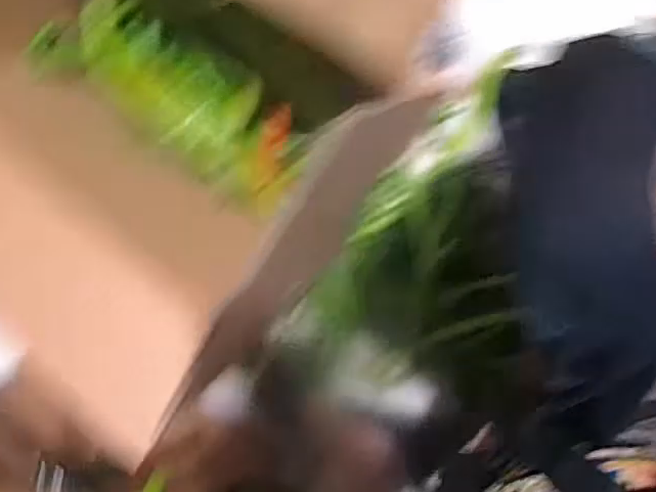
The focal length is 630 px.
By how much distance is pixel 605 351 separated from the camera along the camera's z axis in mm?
225

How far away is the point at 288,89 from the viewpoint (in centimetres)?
46.2

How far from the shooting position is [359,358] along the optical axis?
70.1 centimetres

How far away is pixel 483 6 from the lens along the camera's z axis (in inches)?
21.17

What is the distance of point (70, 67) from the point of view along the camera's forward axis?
51.8 centimetres
